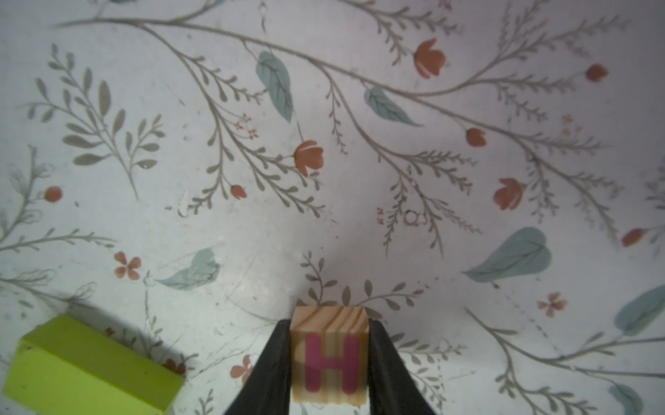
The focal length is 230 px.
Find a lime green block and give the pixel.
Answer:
(90, 362)

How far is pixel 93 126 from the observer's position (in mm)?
88

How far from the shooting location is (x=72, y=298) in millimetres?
101

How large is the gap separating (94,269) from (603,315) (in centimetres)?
21.4

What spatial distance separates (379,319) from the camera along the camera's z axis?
99 millimetres

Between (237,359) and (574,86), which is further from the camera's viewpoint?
(237,359)

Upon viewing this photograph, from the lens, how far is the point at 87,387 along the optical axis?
3.56 inches

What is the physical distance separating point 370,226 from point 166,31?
0.325ft

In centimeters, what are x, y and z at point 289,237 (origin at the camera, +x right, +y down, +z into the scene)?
(-1.7, 1.3, 9.4)

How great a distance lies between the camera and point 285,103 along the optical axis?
85mm

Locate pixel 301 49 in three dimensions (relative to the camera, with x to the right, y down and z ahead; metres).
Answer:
(-0.010, -0.050, 0.082)

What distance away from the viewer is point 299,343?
0.277ft

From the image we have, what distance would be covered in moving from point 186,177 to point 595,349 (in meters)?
0.183

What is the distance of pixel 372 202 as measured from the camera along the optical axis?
91 mm

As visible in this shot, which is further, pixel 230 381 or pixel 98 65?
pixel 230 381

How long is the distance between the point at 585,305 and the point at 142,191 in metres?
0.186

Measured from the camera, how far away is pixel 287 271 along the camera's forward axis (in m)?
0.097
